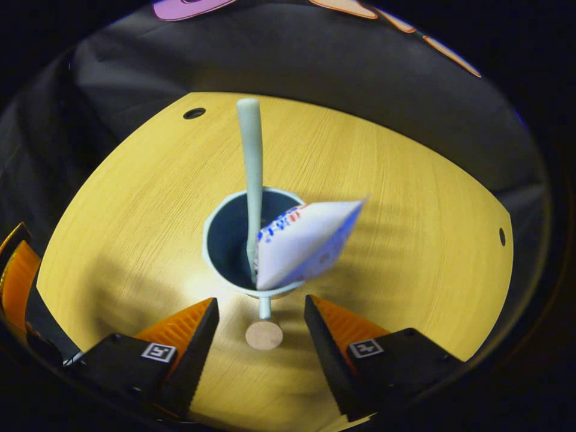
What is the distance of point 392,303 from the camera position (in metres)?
0.191

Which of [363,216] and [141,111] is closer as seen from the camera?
[363,216]

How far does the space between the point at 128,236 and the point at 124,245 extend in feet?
0.052

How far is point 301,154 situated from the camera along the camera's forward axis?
28.6 centimetres

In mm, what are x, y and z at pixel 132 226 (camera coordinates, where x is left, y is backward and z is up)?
(223, -212, -16)

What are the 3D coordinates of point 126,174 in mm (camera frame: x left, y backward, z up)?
(290, -253, 91)

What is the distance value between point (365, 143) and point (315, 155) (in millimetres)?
117

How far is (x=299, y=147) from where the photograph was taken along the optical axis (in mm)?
293

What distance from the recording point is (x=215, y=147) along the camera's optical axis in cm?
28.1

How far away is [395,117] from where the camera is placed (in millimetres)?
332

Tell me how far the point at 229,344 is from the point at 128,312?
0.479ft

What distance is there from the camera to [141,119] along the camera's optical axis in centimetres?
33.5

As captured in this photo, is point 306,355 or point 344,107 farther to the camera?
point 344,107

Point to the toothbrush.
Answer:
[252, 174]

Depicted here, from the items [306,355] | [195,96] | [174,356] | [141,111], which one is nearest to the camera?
[174,356]

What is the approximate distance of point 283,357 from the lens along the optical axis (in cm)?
15.5

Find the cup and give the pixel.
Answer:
(226,240)

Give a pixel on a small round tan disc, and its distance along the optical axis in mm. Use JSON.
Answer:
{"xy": [264, 335], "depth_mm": 95}

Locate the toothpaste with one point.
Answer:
(305,240)

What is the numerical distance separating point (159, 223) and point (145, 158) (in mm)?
169

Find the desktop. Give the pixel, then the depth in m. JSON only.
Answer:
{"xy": [128, 228], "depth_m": 0.210}

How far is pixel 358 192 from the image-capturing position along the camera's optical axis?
261mm
